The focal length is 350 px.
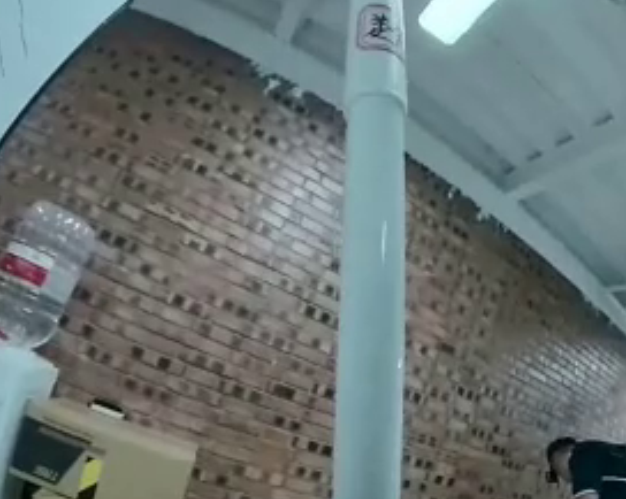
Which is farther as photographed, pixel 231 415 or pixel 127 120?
pixel 127 120

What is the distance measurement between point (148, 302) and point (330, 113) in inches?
50.61

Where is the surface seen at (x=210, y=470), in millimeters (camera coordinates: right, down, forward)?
(-426, 832, 1159)

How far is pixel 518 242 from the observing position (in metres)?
2.108

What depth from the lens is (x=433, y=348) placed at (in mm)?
1648

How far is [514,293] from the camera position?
1.963 m

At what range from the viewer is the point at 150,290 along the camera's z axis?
51.84 inches

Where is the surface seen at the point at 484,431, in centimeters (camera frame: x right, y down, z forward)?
(95.9, 99.2, 160.9)

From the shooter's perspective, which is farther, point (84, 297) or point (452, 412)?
point (452, 412)

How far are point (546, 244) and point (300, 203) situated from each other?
1.836 metres

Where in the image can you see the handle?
[373,290]

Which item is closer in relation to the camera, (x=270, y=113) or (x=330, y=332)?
(x=330, y=332)

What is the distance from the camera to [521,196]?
2.152 metres

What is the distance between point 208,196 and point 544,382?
2.262 metres

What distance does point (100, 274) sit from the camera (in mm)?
1272

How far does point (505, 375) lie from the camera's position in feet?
5.780

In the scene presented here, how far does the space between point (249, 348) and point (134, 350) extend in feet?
1.460

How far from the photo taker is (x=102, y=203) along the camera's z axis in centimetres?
135.6
